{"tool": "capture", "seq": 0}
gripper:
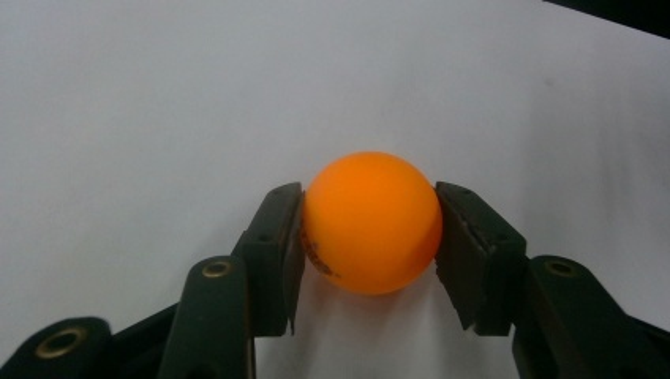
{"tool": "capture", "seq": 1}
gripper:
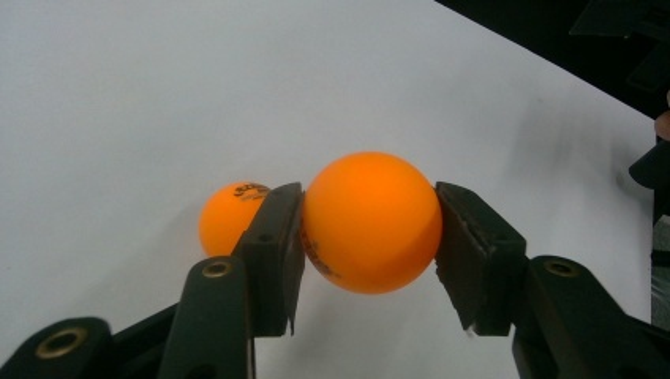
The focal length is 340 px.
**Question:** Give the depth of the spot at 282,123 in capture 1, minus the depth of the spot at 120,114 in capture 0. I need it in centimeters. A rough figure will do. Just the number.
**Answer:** 8

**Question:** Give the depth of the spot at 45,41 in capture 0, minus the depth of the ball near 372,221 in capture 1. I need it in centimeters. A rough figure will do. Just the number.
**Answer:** 9

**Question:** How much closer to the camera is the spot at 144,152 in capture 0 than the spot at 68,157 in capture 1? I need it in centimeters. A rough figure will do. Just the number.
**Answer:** 4

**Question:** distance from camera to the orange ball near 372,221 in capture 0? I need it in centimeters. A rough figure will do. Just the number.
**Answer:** 7

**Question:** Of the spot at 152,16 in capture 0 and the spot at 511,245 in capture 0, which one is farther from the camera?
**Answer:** spot at 152,16 in capture 0

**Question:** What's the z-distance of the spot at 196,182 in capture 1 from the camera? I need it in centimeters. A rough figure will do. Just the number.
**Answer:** 18

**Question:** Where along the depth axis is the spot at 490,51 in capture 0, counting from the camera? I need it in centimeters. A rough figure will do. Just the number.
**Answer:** 19

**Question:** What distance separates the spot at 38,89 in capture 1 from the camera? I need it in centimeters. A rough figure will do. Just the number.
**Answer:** 19

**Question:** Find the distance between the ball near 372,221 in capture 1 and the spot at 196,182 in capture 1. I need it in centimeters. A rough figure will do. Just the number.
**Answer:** 14

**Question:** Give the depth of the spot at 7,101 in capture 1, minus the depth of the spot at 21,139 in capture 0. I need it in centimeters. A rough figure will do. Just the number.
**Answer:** 5

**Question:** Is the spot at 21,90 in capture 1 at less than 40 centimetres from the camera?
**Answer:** yes

